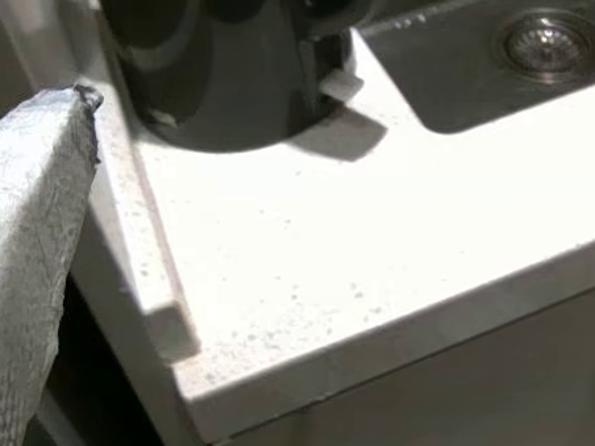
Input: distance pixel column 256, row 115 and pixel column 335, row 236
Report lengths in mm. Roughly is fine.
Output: approximately 84 mm
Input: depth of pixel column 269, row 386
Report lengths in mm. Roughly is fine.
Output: approximately 403 mm
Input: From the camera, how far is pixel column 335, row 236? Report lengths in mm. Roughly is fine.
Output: approximately 440 mm
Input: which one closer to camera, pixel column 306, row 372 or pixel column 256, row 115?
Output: pixel column 306, row 372
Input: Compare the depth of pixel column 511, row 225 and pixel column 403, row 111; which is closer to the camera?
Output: pixel column 511, row 225
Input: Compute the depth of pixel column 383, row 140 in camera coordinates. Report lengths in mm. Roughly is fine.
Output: approximately 482 mm
